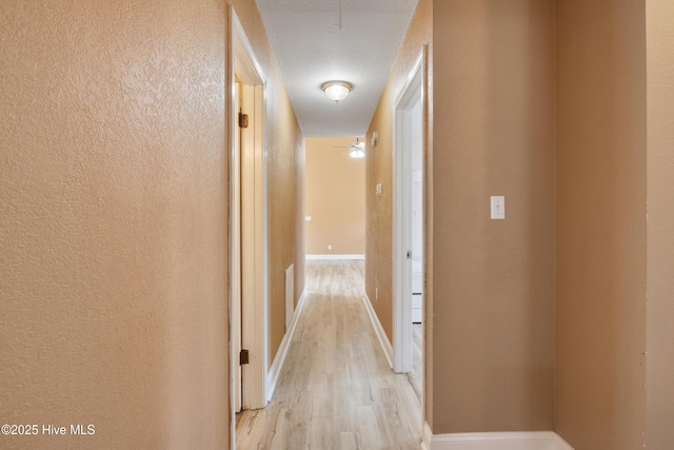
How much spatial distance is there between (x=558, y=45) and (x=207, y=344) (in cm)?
208

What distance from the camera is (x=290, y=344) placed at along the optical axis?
124 inches

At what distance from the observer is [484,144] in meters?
1.61

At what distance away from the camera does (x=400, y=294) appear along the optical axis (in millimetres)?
2539

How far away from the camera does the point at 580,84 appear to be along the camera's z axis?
1.44 meters

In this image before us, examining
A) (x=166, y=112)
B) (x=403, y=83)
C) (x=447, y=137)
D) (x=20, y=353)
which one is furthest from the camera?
(x=403, y=83)

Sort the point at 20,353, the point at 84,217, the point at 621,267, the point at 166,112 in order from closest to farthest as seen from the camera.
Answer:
the point at 20,353
the point at 84,217
the point at 166,112
the point at 621,267

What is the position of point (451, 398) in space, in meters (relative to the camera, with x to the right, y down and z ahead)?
(0.56, 0.86, 1.61)

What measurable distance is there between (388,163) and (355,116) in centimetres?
137

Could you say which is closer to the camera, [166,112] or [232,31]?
[166,112]

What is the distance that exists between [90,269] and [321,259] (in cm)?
877

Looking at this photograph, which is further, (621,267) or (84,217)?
(621,267)

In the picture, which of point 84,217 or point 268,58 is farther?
point 268,58

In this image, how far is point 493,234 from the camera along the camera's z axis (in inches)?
63.9

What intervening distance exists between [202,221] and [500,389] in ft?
5.26

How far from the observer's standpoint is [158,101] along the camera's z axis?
854 mm

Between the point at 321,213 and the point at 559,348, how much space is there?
8.02 meters

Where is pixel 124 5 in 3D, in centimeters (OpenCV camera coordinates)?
(-47, -48, 72)

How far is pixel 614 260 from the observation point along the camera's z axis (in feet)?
4.14

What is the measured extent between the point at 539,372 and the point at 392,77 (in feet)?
7.69

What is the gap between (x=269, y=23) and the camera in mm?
2105

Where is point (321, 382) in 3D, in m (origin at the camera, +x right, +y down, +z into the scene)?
(-0.12, 1.18, 2.46)

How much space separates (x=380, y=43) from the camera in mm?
2352
